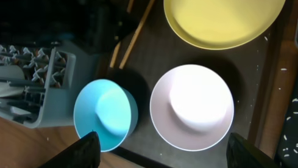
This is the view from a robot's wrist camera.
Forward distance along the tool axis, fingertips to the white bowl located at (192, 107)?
19.4 centimeters in the pointing direction.
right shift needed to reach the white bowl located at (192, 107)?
Yes.
